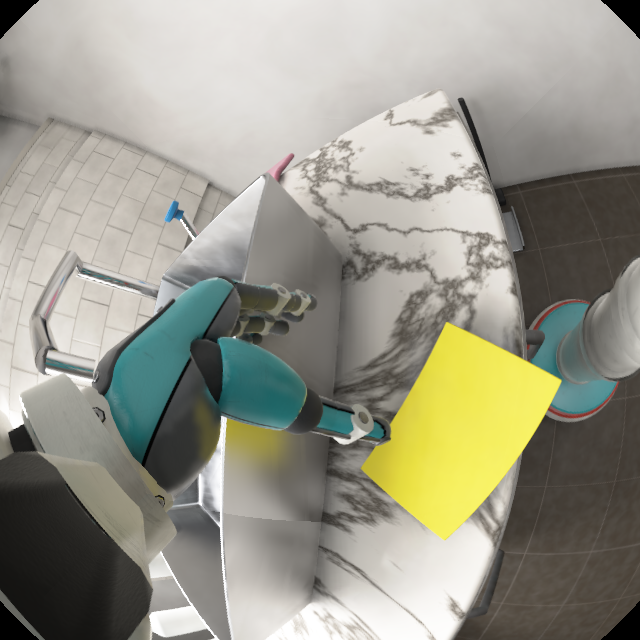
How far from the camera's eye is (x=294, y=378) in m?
0.066

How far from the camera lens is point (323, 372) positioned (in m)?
0.237

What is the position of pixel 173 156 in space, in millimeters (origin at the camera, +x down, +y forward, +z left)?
(-743, 866, 665)

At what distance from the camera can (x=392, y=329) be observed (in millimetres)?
227

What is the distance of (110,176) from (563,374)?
1734 mm

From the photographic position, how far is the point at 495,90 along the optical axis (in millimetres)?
446

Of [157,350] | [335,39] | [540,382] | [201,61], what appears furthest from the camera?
[201,61]

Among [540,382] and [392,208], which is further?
[392,208]

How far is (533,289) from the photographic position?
734mm

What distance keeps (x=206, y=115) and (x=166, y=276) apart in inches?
28.77

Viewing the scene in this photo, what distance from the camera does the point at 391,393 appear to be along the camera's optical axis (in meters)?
0.211

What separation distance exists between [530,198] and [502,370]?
3.850ft

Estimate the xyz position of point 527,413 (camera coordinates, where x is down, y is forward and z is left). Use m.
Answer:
(0.055, 0.110, -0.123)

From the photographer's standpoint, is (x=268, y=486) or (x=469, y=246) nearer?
(x=268, y=486)

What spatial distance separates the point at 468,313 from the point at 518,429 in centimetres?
9.9

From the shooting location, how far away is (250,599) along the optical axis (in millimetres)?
120

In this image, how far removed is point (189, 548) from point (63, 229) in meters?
1.060

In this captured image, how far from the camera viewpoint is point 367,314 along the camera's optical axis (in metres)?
0.250

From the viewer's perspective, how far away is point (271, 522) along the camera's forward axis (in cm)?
16.0

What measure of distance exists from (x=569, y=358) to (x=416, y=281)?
535 mm

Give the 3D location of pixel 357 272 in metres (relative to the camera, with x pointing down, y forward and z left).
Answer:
(-0.051, 0.271, -0.040)

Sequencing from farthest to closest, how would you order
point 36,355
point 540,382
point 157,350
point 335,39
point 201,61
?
point 201,61
point 335,39
point 36,355
point 540,382
point 157,350

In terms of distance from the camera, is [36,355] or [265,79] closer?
[36,355]
